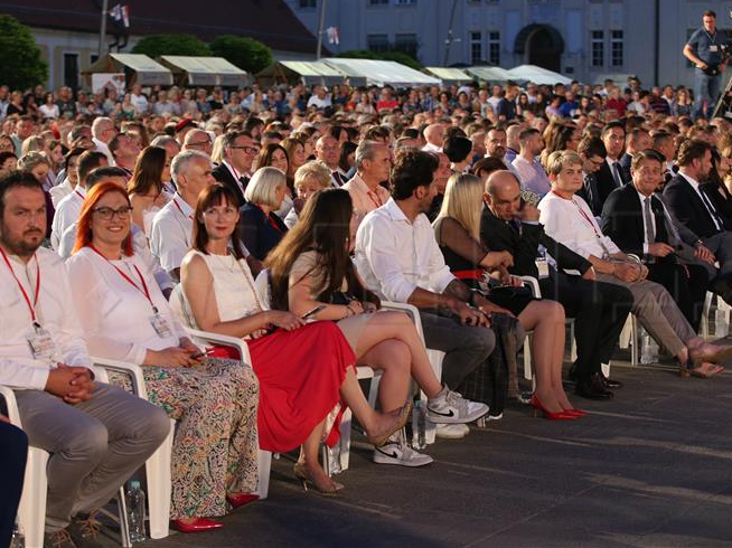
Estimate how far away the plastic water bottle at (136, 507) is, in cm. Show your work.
Edges: (133, 479), (139, 542)
Actual size ≈ 25.9 cm
Apparent size = √((139 - 133)² + (542 - 479)²) = 63 px
Focal length ≈ 1430 px
Depth = focal length · actual size / apparent size = 1430 · 25.9 / 63 = 587.9 cm
